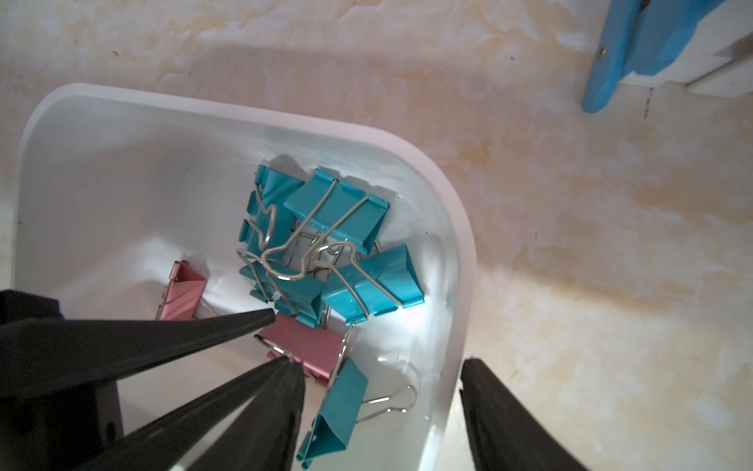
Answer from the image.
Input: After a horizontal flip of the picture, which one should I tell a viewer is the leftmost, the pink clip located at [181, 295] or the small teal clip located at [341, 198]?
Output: the small teal clip
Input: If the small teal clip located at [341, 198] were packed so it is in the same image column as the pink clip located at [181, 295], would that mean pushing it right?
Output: no
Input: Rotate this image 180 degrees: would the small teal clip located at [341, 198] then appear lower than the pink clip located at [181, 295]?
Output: yes
